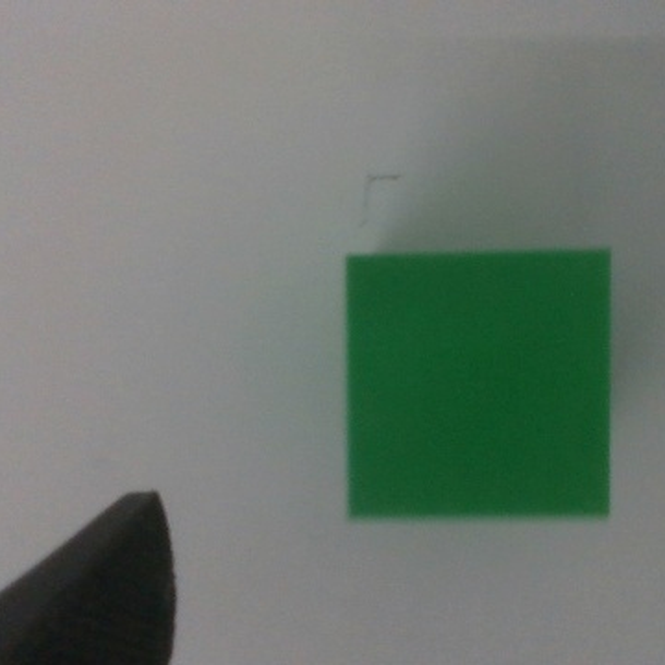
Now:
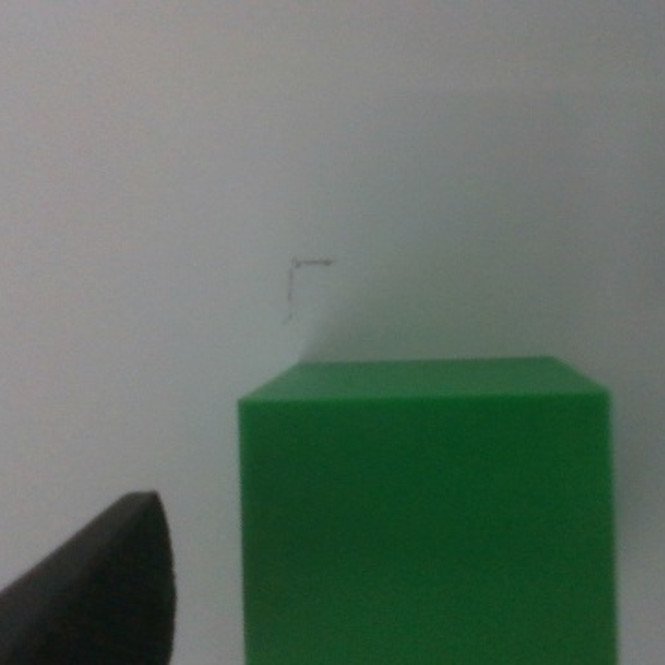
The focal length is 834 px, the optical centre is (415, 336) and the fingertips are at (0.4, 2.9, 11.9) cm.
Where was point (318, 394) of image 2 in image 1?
[403, 253]
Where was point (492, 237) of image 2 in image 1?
[525, 159]
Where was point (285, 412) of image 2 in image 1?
[381, 266]
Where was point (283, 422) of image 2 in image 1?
[380, 272]
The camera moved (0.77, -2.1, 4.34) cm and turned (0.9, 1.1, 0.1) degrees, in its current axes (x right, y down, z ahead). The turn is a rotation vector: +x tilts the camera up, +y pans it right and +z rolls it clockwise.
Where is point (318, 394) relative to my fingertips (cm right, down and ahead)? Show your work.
Match in image 1: (403, 253)
Lens distortion: small
Corrected for the turn = (403, 253) rotated by (-0.9, -1.1, -0.1) degrees = (387, 266)
Parallax in y = 266 − 394 = -128 px
Pixels from centre = 266 − 336 = -70 px
Depth = (focal length × move down − pixels from centre × move ahead) / parallax = (834 × (-2.1) − (-70) × 4.34) / (-128) = (-1751.4 − (-303.8)) / (-128) = -1447.6 / (-128) = 11.3 cm
Right of the camera = (x − centre x) × depth / focal length = (318 − 415) × 11.3 / 834 = -1.3 cm
Down from the camera = (y − centre y) × depth / focal length = (394 − 336) × 11.3 / 834 = 0.8 cm
From the fingertips = (right, down, depth) − fingertips = (-1.3, 0.8, 11.3) − (0.4, 2.9, 11.9) = (-1.7, -2.1, -0.6) cm
Between the fingers? no
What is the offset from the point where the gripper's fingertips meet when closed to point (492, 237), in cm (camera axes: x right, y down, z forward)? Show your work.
Match in image 1: (525, 159)
Lens distortion: small
Corrected for the turn = (525, 159) rotated by (-0.9, -1.1, -0.1) degrees = (508, 173)
Parallax in y = 173 − 237 = -64 px
Pixels from centre = 173 − 336 = -163 px
Depth = (focal length × move down − pixels from centre × move ahead) / parallax = (834 × (-2.1) − (-163) × 4.34) / (-64) = (-1751.4 − (-707.42)) / (-64) = -1043.98 / (-64) = 16.3 cm
Right of the camera = (x − centre x) × depth / focal length = (492 − 415) × 16.3 / 834 = 1.5 cm
Down from the camera = (y − centre y) × depth / focal length = (237 − 336) × 16.3 / 834 = -1.9 cm
From the fingertips = (right, down, depth) − fingertips = (1.5, -1.9, 16.3) − (0.4, 2.9, 11.9) = (1.1, -4.8, 4.4) cm
Between the fingers? no
